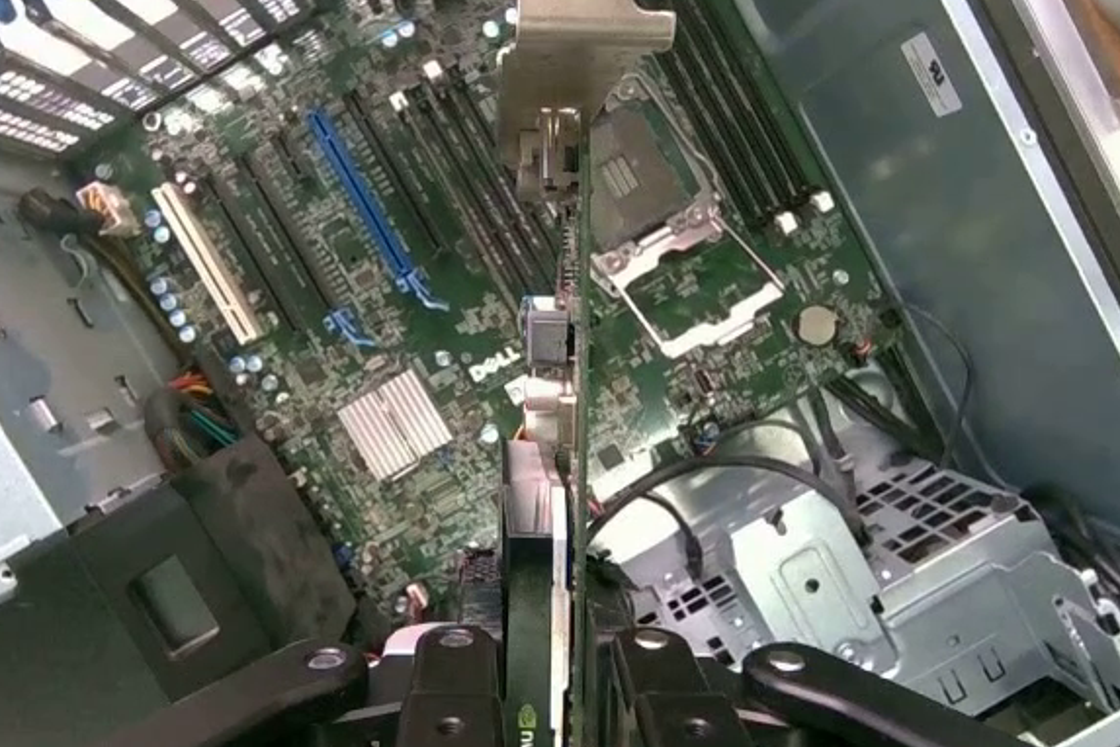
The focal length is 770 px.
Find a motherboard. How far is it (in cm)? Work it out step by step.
Position in the image: (337, 245)
Edges: (228, 375), (764, 65)
Span in the image = sqrt((764 - 228)^2 + (375 - 65)^2) = 619 px
Actual span ≈ 30.8 cm
Distance from the camera = focal length * actual span / span in the image = 770 * 30.8 / 619 = 38.3 cm
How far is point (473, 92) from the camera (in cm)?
37.9
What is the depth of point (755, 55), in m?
0.380
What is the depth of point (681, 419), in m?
0.392
